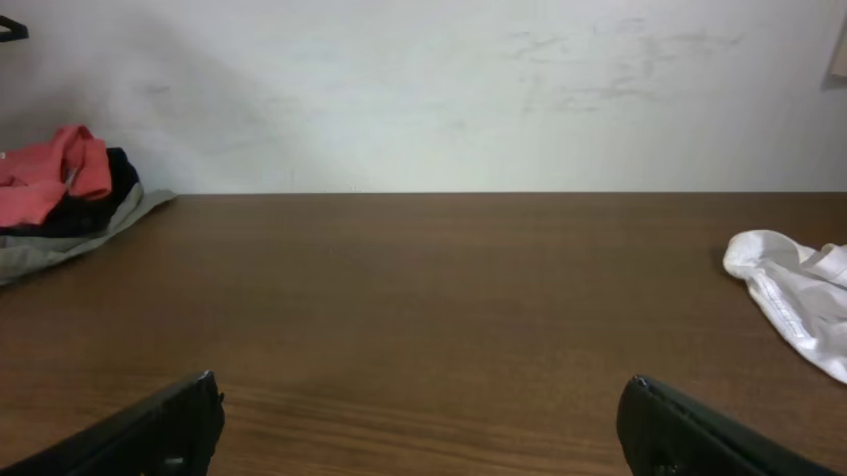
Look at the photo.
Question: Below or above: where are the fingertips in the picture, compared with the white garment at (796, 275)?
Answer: The fingertips appear below the white garment at (796, 275) in the picture.

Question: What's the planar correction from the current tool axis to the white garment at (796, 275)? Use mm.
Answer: Go 320 millimetres right and 110 millimetres down.

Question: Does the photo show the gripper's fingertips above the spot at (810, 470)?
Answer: Yes.

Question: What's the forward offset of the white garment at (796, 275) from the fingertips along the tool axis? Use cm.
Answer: 24.7 centimetres.

